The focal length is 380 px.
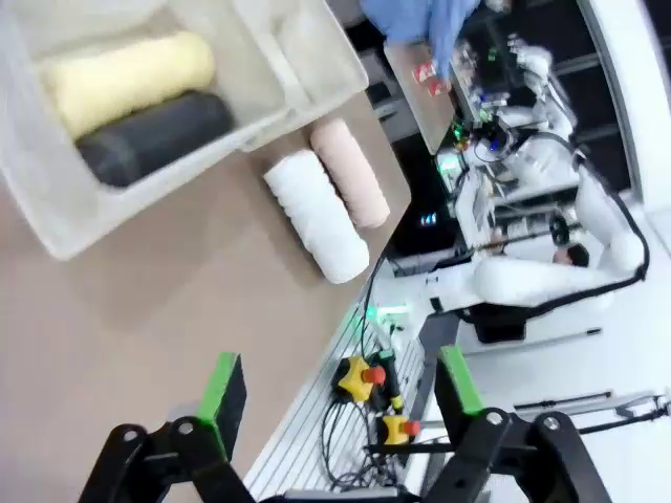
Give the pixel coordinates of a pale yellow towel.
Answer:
(131,79)

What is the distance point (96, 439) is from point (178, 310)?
6.52 inches

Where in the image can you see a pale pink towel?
[348,186]

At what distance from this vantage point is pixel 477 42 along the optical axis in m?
3.511

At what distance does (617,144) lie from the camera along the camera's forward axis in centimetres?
314.0

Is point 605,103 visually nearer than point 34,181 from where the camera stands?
No

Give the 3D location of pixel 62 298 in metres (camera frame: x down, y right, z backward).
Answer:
(0.037, -0.245, -0.280)

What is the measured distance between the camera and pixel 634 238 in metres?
0.693

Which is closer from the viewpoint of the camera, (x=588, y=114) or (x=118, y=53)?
(x=118, y=53)

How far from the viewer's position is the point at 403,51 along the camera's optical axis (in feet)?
6.220

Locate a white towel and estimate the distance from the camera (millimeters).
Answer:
(316, 215), 544 millimeters

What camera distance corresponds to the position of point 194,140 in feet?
1.196

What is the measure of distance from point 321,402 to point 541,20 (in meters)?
4.113

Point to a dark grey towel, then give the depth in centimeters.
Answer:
(158, 137), 31.8 centimeters

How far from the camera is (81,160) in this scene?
0.647 ft

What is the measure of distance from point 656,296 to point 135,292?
3470mm

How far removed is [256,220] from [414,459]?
84.6cm

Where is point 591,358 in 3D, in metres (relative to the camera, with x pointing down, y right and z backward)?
(0.759, 1.927, -2.320)

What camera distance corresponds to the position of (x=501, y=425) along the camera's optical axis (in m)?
0.095

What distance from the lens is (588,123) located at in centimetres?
321.4

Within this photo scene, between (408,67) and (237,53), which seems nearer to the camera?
(237,53)
